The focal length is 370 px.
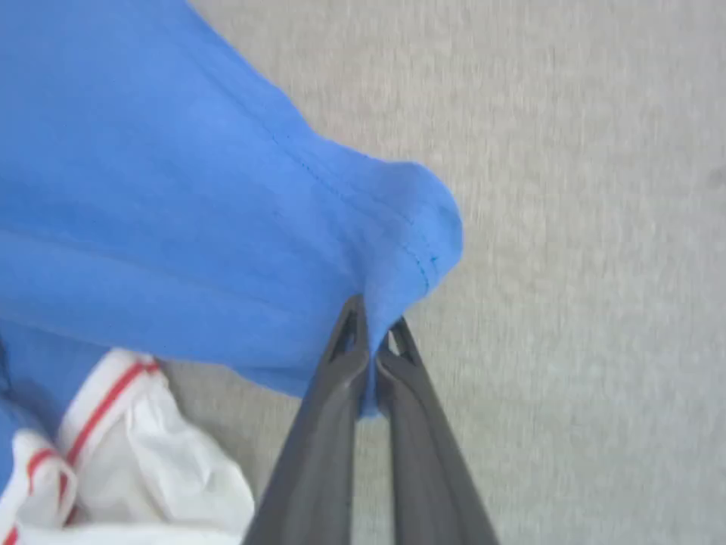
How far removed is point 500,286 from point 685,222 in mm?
80

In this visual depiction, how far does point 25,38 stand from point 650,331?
0.288 metres

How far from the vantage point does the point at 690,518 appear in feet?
0.450

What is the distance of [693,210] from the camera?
0.488 feet

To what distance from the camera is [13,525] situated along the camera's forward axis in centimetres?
10.7

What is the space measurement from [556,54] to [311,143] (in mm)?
114

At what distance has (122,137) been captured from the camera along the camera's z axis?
0.485 ft

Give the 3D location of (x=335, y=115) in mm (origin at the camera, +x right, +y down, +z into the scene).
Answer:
(-11, -66, 157)

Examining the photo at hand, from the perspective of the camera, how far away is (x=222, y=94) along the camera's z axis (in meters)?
0.150

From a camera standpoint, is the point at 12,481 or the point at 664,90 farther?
the point at 664,90

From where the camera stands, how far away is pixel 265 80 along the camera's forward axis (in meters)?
0.152

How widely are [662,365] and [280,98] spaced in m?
0.183

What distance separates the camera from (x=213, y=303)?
0.137 m

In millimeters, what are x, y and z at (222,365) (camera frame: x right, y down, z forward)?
(-55, 37, 147)

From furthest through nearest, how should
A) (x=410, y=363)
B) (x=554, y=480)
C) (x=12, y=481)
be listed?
(x=554, y=480) > (x=12, y=481) > (x=410, y=363)

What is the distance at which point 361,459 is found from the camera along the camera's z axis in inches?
5.47

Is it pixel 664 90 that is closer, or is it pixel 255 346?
pixel 255 346

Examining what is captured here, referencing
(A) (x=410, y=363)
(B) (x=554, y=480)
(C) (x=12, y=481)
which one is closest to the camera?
(A) (x=410, y=363)

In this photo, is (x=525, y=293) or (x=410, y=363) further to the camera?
(x=525, y=293)

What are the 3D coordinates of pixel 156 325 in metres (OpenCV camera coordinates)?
(-0.075, 0.019, 0.135)

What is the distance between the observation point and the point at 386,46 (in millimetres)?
162

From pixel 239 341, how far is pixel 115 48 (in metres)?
0.135

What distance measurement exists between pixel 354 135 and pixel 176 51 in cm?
8.2
